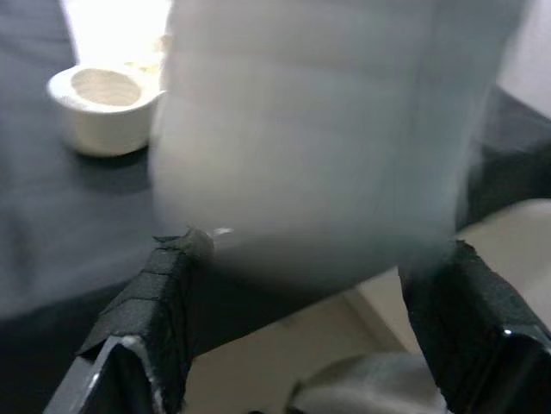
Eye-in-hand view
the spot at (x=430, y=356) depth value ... 8.1 centimeters
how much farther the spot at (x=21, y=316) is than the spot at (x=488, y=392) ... 7.4 centimeters
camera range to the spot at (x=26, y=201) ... 17.6 centimeters
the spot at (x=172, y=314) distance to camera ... 7.3 centimeters
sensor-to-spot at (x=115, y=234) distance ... 17.5 centimeters
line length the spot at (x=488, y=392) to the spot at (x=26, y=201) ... 20.4 centimeters
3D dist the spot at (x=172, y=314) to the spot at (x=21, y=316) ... 10.6 centimeters
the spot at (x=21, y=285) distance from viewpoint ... 14.6 centimeters
